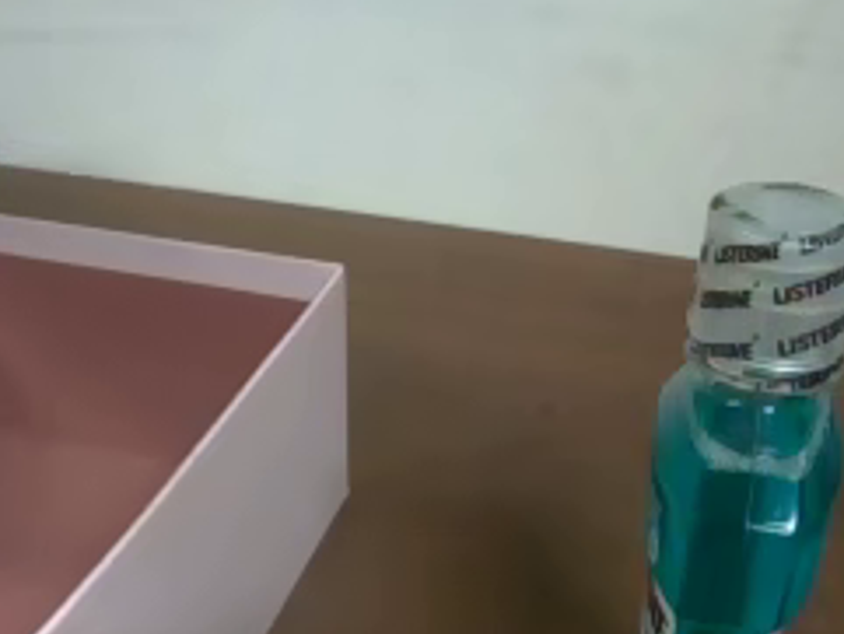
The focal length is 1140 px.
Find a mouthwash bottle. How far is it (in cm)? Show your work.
Position in the image: (747, 457)
Opposite edges: (650, 543), (816, 569)
Span in pixels = sqrt((816 - 650)^2 + (569 - 543)^2) = 168 px
Physical span: about 3.2 cm
Depth = focal length * physical span / span in pixels = 1140 * 3.2 / 168 = 21.7 cm
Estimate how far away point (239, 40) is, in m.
0.62
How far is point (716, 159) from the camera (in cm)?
60.1
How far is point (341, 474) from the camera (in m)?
0.41
